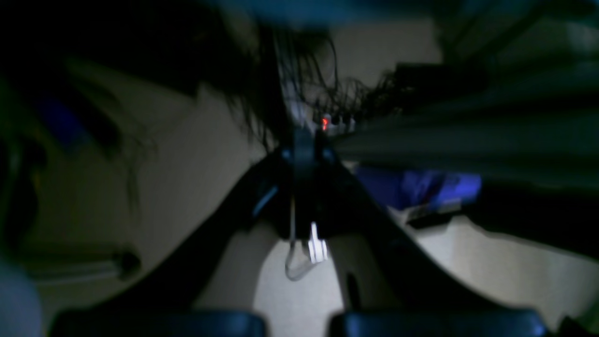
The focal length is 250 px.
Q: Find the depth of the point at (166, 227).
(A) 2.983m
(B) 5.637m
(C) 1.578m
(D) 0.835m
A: D
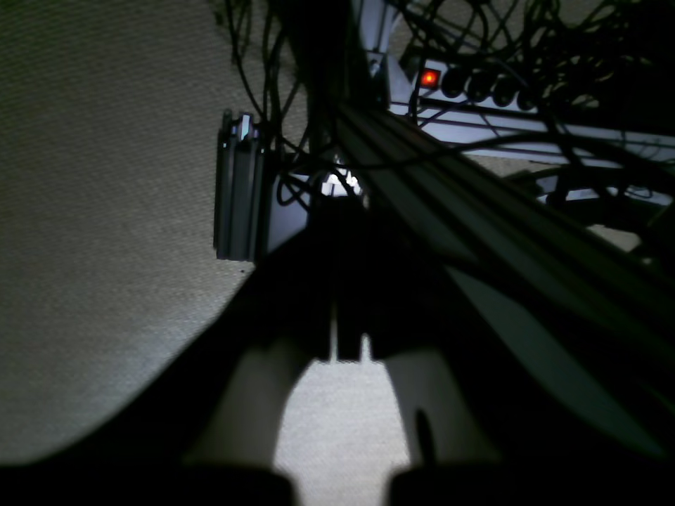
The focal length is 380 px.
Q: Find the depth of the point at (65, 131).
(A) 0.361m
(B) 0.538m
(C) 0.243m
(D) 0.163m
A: B
